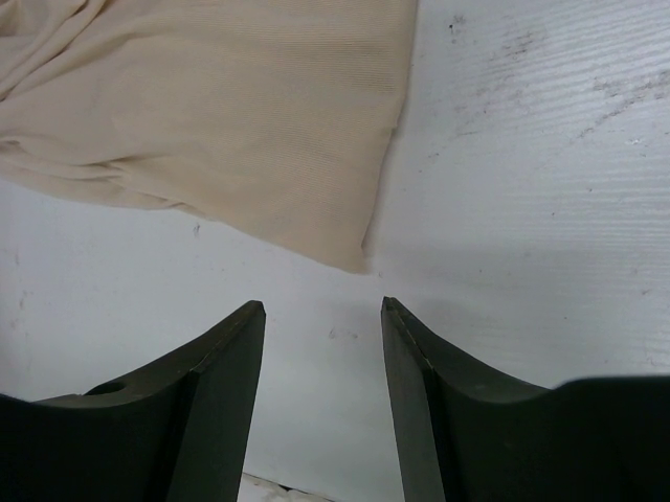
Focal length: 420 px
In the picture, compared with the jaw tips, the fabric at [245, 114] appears higher.
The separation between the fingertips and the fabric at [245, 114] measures 14.1 cm.
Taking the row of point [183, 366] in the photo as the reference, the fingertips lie above it.
